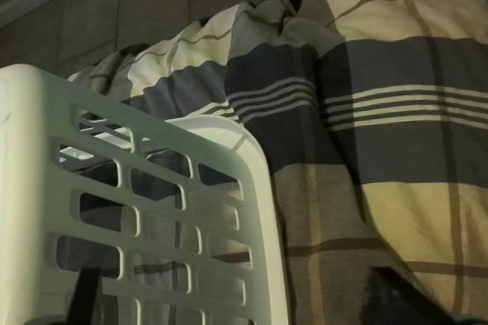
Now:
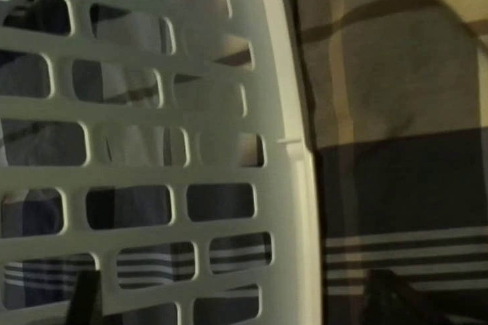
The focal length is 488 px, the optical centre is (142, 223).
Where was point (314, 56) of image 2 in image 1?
[297, 268]
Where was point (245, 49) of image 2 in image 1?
[244, 253]
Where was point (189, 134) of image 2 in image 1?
[205, 316]
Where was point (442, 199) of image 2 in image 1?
out of view
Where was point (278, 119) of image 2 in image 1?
[268, 312]
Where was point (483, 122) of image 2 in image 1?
out of view
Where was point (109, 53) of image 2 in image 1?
[158, 251]
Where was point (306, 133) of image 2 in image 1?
out of view
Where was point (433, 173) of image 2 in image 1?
out of view
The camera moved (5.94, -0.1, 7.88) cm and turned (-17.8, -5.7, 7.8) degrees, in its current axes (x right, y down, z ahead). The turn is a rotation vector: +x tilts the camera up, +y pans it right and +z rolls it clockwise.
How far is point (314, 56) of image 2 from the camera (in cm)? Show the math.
Same point in image 1: (297, 268)
Lens distortion: small
With the camera's turn undone = (297, 268) rotated by (17.8, 5.7, -7.8) degrees = (352, 87)
Shift in x = 352 - 314 = 38 px
Pixels from centre = 352 - 142 = 210 px
Depth = (focal length · move right - pixels from centre · move ahead) / shift = (488 · 5.94 - 210 · 7.88) / 38 = (2898.72 - 1654.8) / 38 = 1243.92 / 38 = 32.7 cm
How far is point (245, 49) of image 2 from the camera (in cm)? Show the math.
Same point in image 1: (244, 253)
Lens distortion: small
With the camera's turn undone = (244, 253) rotated by (17.8, 5.7, -7.8) degrees = (293, 79)
Shift in x = 293 - 245 = 48 px
Pixels from centre = 293 - 142 = 151 px
Depth = (focal length · move right - pixels from centre · move ahead) / shift = (488 · 5.94 - 151 · 7.88) / 48 = (2898.72 - 1189.88) / 48 = 1708.84 / 48 = 35.6 cm
